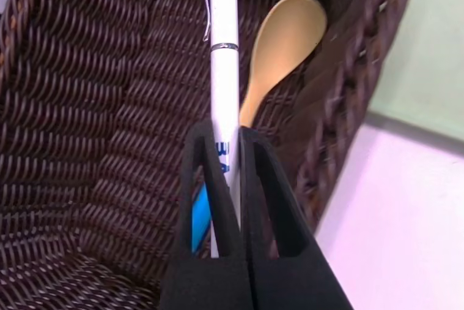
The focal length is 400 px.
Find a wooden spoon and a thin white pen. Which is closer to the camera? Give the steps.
Wooden spoon: pixel (284, 43), depth ≈ 24.4 cm
Thin white pen: pixel (223, 37), depth ≈ 13.6 cm
Compare the depths: 13.6 < 24.4
Closer: thin white pen
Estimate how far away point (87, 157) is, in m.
0.296
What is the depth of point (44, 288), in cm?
26.1
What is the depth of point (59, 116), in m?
0.265
